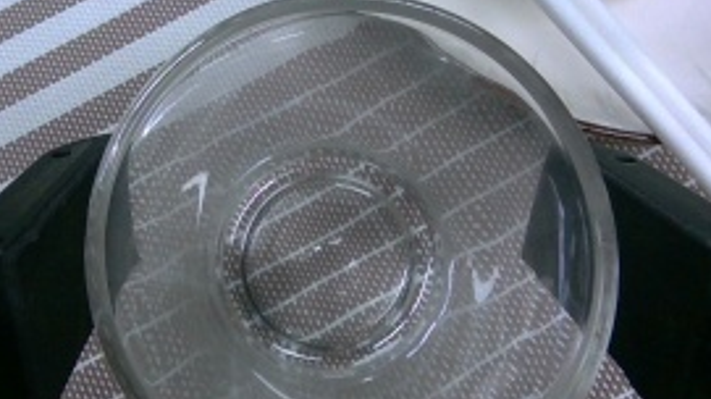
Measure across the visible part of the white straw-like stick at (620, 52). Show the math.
Physical span ≈ 1.0 cm
Edges: (598, 72), (634, 41)
Span in the image = √((634 - 598)² + (72 - 41)²) = 48 px
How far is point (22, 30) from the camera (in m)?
0.189
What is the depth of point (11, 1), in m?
0.192
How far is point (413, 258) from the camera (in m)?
0.140
